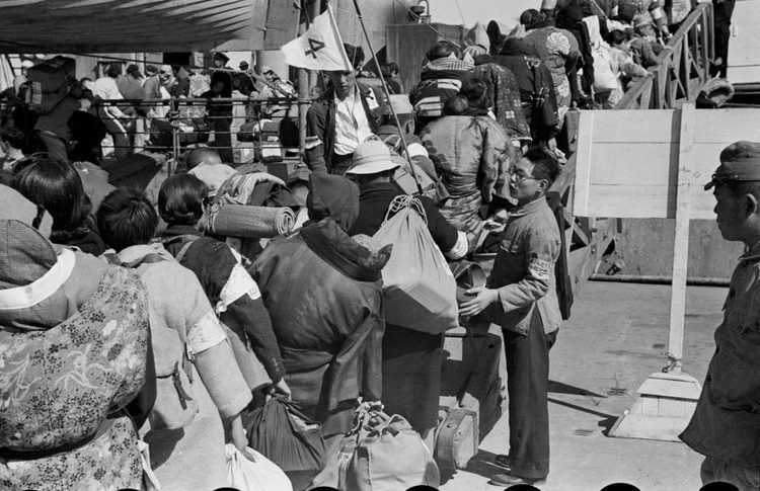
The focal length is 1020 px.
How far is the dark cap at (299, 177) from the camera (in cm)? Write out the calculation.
Edges: (286, 178), (310, 174)
Physical span ≈ 15.6 cm
Span in pixels = √((310 − 286)² + (178 − 174)²) = 24 px
Distance = focal length × physical span / span in pixels = 1020 × 15.6 / 24 = 663.0 cm
